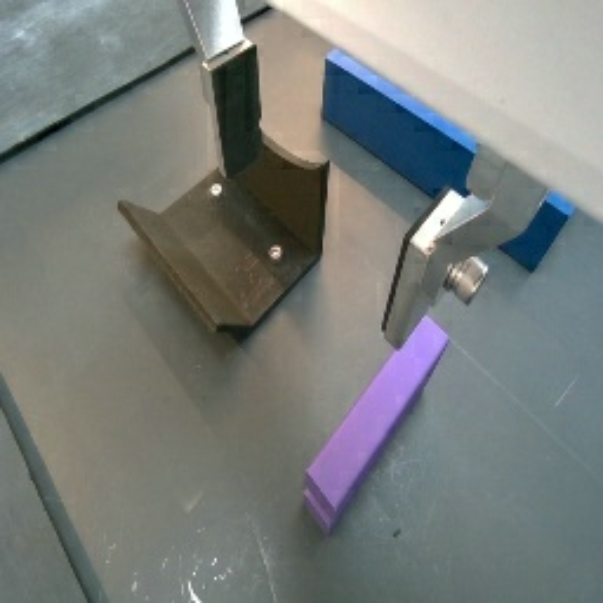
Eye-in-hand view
Do you have the fixture in sight? Yes or no?

yes

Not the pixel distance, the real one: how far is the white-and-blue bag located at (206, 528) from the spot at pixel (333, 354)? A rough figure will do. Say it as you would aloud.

not found

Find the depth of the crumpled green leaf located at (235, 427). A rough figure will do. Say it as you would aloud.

no crumpled green leaf in this image

